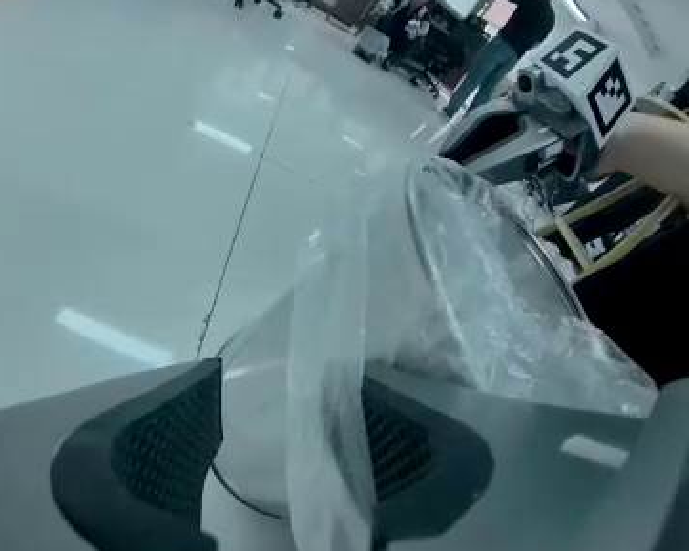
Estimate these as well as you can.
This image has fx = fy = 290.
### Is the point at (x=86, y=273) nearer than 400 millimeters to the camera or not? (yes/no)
Yes

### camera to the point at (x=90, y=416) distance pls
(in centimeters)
4.7 centimeters

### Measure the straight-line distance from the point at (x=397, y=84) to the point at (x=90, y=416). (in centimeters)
288.0 centimeters

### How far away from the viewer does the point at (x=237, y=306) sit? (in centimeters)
37.1 centimeters

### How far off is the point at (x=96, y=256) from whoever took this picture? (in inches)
10.6 inches

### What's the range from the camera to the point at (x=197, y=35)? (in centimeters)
73.2 centimeters

